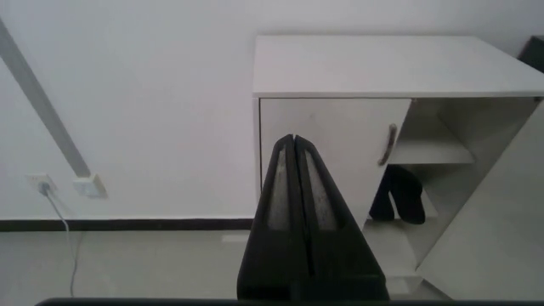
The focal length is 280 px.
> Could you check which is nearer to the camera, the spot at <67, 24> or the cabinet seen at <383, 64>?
The cabinet seen at <383, 64> is in front.
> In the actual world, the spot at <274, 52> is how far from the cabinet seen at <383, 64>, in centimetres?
That's roughly 19.3 centimetres.
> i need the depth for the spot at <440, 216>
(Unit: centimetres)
It's about 72.5 centimetres away.
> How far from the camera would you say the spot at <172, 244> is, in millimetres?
1023 millimetres.
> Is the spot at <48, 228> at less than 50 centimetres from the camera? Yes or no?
No.
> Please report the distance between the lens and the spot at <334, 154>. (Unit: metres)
Its depth is about 0.481 metres.
